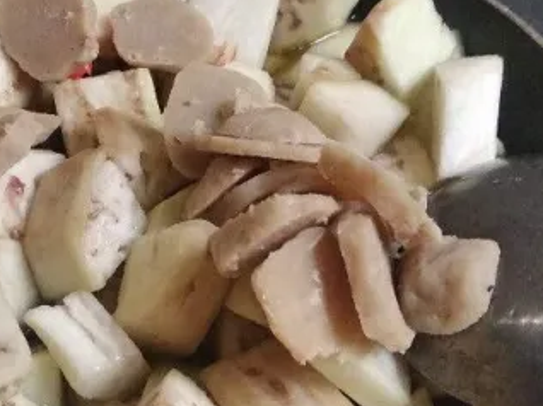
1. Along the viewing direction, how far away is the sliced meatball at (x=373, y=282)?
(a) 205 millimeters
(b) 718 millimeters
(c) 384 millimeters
c
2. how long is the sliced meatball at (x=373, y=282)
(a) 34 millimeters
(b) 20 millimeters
a
